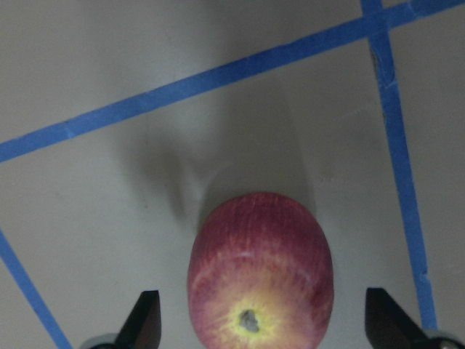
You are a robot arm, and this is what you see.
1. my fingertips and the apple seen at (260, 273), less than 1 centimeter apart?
No
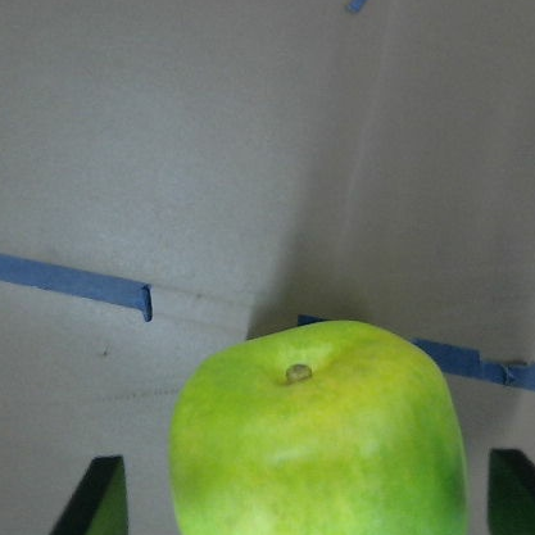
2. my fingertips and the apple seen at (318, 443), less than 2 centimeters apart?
No
